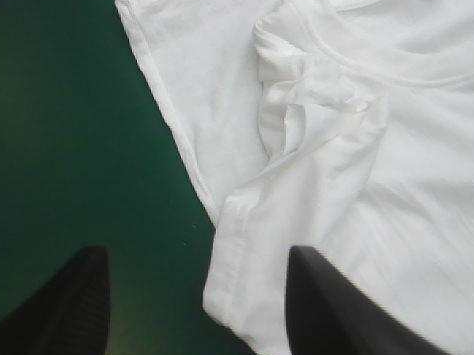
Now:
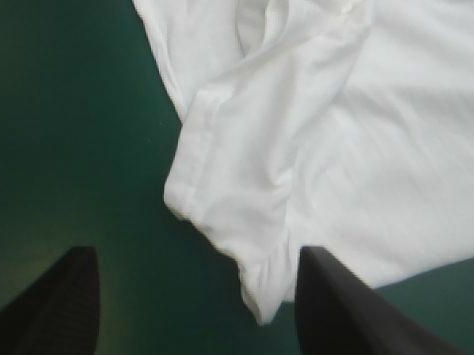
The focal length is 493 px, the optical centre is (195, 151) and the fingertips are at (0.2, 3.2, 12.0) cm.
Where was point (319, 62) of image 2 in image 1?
[339, 166]
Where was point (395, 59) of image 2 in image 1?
[414, 152]
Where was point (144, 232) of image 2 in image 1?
[187, 338]
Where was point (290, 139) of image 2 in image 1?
[319, 241]
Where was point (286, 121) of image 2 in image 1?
[314, 224]
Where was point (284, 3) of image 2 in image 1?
[301, 111]
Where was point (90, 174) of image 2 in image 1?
[132, 282]
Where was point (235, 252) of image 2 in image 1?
out of view
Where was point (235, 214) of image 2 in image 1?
[273, 320]
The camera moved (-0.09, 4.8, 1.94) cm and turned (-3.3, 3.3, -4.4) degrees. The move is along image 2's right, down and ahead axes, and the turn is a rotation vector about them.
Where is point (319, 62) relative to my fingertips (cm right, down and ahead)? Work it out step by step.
In image 1: (339, 166)
Lens distortion: small
With the camera's turn undone = (339, 166) rotated by (3.3, -3.3, 4.4) degrees = (308, 147)
Shift in y = 147 - 62 = 85 px
Pixels from centre = 147 - 151 = -4 px
Depth = (focal length · move down - pixels from centre · move ahead) / shift = (493 · 4.8 - (-4) · 1.94) / 85 = (2366.4 - (-7.76)) / 85 = 2374.16 / 85 = 27.9 cm
Right of the camera = (x - centre x) · depth / focal length = (319 - 195) · 27.9 / 493 = 7.0 cm
Down from the camera = (y - centre y) · depth / focal length = (62 - 151) · 27.9 / 493 = -5.0 cm
From the fingertips = (right, down, depth) - fingertips = (7.0, -5.0, 27.9) - (0.2, 3.2, 12.0) = (6.8, -8.2, 15.9) cm
Is that point where the fingertips would close? no
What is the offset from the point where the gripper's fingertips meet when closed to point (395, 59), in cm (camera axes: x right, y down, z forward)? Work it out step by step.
In image 1: (414, 152)
Lens distortion: small
With the camera's turn undone = (414, 152) rotated by (3.3, -3.3, 4.4) degrees = (381, 139)
Shift in y = 139 - 59 = 80 px
Pixels from centre = 139 - 151 = -12 px
Depth = (focal length · move down - pixels from centre · move ahead) / shift = (493 · 4.8 - (-12) · 1.94) / 80 = (2366.4 - (-23.28)) / 80 = 2389.68 / 80 = 29.9 cm
Right of the camera ≈ 12.0 cm
Down from the camera ≈ -5.5 cm
From the fingertips = (right, down, depth) - fingertips = (12.0, -5.5, 29.9) - (0.2, 3.2, 12.0) = (11.8, -8.7, 17.9) cm
Is that point where the fingertips would close? no
